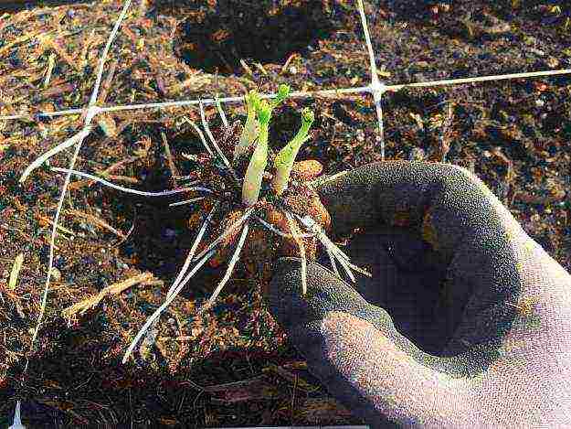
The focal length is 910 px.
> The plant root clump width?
0.047 m.
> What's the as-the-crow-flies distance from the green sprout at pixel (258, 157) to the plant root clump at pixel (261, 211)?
0.027 m.
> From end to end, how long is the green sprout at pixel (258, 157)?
0.035 m.
